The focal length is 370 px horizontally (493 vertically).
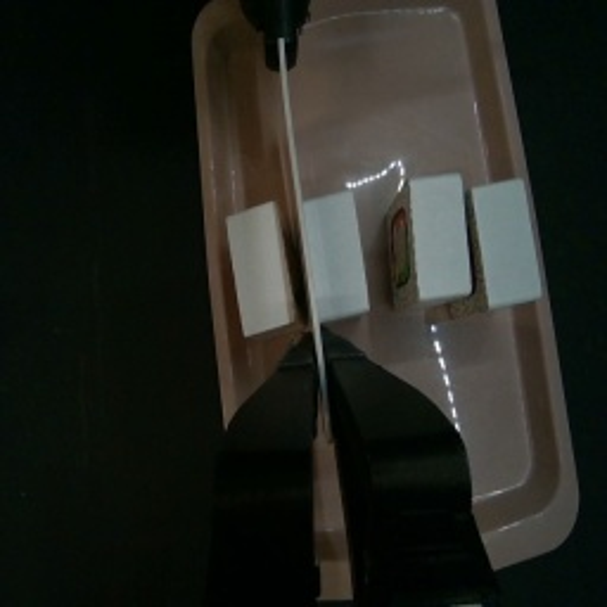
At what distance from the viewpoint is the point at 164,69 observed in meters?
0.199

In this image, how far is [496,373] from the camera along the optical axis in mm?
171

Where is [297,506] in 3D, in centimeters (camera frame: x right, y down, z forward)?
(-0.1, 2.9, 7.0)

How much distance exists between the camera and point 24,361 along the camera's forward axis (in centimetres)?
18.0

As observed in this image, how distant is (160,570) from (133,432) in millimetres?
47

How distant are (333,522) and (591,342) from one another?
0.135 m

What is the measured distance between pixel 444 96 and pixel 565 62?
0.066 m

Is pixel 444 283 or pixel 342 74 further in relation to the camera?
pixel 342 74

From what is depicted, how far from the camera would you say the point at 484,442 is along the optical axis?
0.167 metres

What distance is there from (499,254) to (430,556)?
0.105 metres

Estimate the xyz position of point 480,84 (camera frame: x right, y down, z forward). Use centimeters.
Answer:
(8.9, -8.4, 18.6)

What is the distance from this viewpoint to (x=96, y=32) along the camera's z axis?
204 millimetres

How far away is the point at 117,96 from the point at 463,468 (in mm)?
211

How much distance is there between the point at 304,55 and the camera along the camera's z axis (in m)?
0.193

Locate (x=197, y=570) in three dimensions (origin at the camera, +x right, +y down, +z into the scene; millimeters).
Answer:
(-47, 89, 165)

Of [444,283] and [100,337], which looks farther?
[100,337]

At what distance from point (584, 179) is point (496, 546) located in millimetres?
139

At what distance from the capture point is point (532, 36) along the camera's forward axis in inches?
7.64

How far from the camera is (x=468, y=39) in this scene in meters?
0.191

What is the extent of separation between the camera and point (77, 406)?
0.576ft
